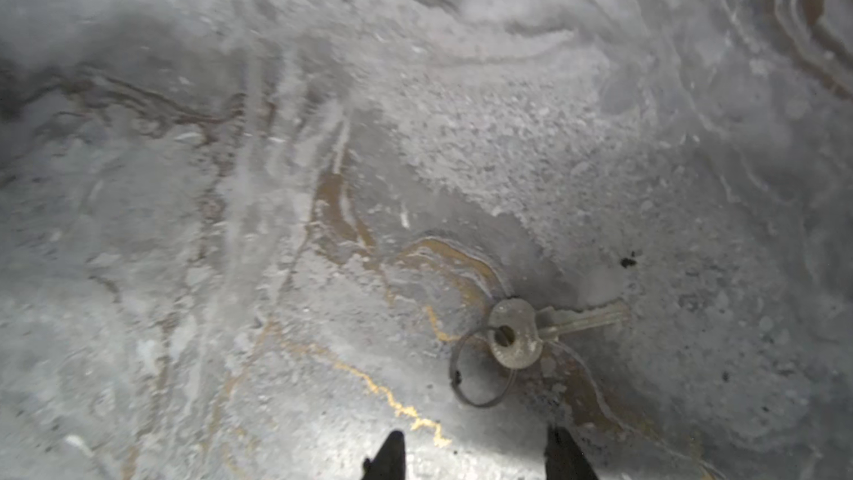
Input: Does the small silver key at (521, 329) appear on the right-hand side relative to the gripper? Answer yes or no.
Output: Yes.
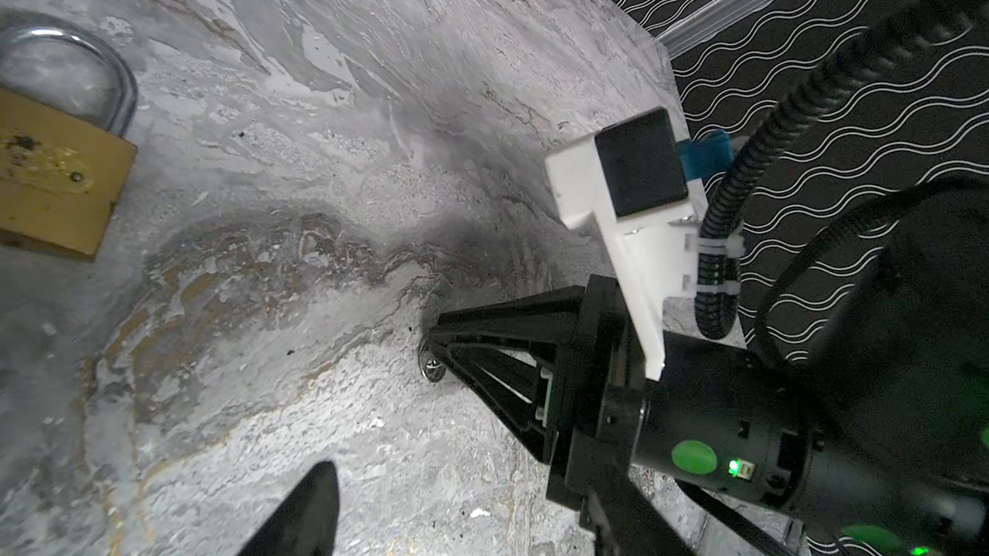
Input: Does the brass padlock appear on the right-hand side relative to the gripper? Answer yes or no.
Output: No.
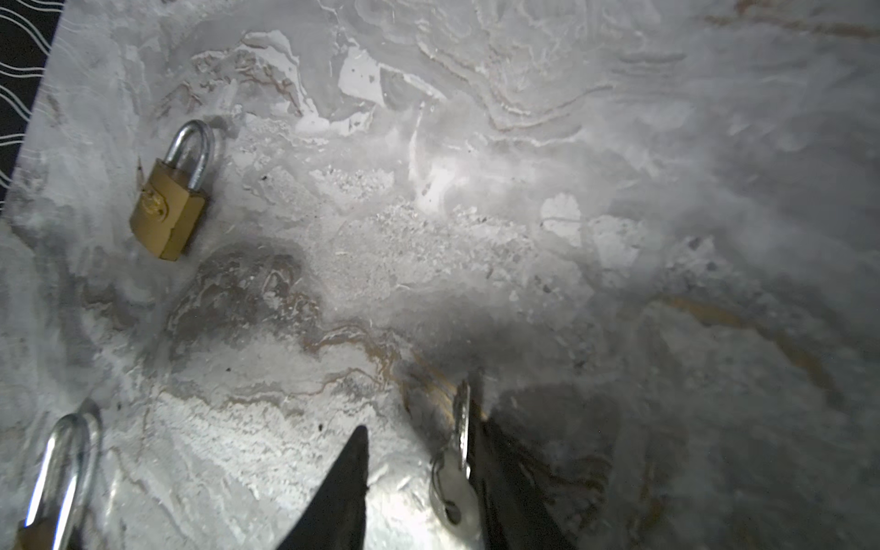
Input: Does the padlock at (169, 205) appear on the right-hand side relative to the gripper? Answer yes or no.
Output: No.
